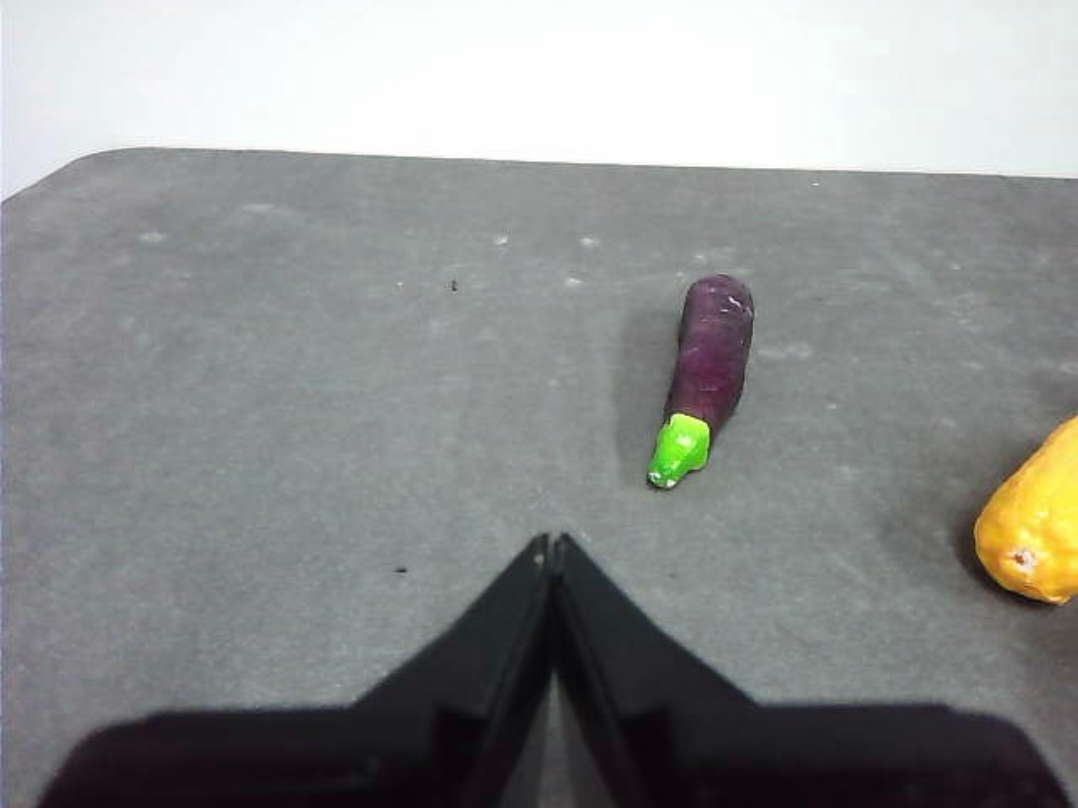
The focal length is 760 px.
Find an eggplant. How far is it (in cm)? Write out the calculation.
Position in the image: (708, 376)
Edge pixels: (672, 377), (741, 392)
Size in the image = sqrt((741 - 672)^2 + (392 - 377)^2) = 71 px
True size: about 3.3 cm
Depth = focal length * true size / size in the image = 760 * 3.3 / 71 = 35.3 cm
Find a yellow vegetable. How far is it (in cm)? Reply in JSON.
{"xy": [1036, 524], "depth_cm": 26.8}
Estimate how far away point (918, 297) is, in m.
0.50
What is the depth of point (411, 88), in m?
0.67
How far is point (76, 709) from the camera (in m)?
0.23
